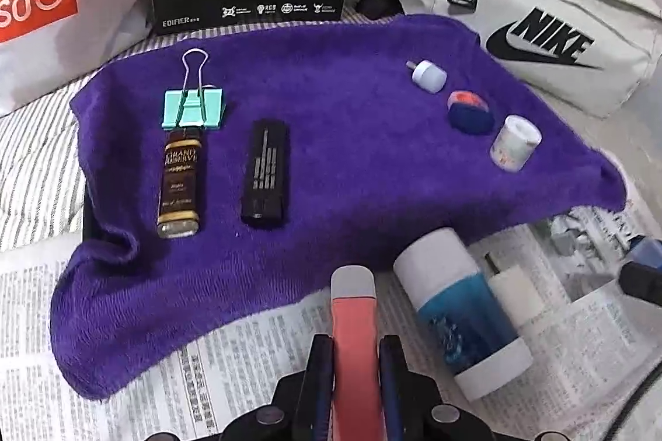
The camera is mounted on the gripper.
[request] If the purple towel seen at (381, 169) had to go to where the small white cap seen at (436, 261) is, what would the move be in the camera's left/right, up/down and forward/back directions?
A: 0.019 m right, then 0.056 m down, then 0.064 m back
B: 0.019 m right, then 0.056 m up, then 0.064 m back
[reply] A: 0.019 m right, then 0.056 m down, then 0.064 m back
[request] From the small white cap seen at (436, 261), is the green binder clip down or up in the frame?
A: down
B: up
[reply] B: up
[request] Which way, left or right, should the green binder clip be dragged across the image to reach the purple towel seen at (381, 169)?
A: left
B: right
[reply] B: right
